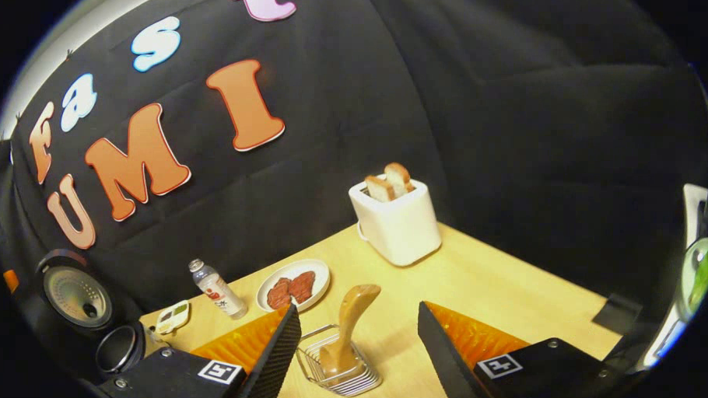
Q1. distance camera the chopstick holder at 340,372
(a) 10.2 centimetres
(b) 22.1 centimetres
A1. b

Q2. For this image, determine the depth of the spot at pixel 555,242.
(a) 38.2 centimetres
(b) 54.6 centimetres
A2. b

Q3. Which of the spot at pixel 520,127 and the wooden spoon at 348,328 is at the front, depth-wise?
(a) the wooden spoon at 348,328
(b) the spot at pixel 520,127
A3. a

